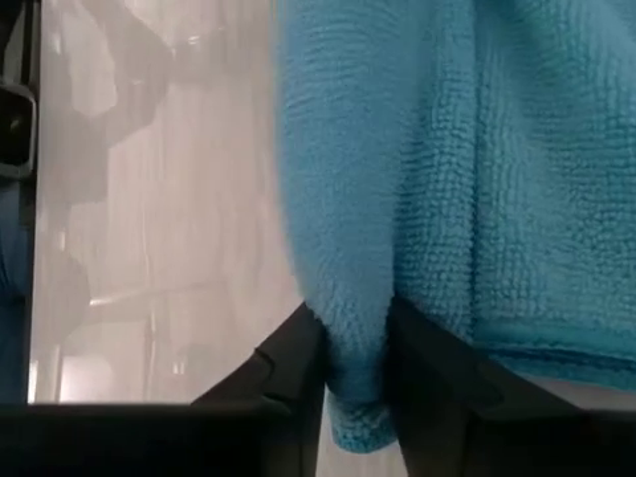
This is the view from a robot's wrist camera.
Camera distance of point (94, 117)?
17.2 cm
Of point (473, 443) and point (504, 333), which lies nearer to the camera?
point (473, 443)
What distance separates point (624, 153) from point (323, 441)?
10.0 cm
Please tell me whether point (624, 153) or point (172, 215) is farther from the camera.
point (172, 215)
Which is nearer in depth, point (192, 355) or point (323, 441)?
point (323, 441)
